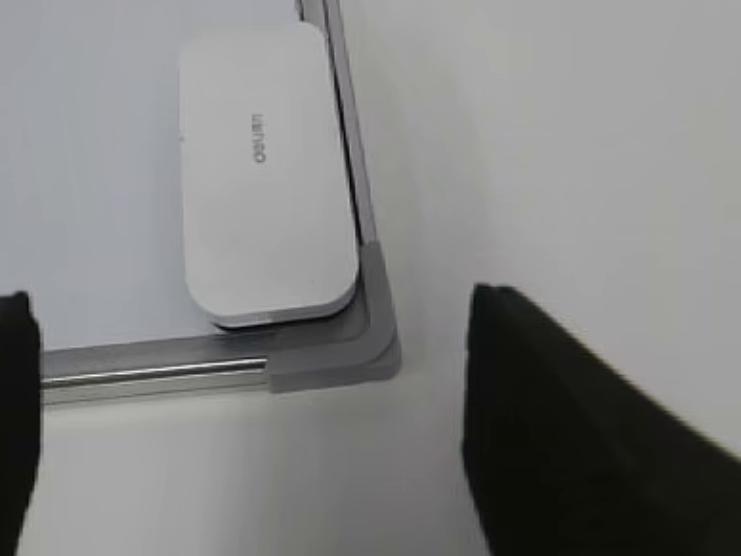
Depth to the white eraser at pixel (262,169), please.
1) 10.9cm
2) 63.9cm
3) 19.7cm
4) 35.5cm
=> 4)
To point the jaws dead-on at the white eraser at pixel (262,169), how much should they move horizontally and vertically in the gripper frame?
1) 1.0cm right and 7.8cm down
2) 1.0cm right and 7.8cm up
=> 1)
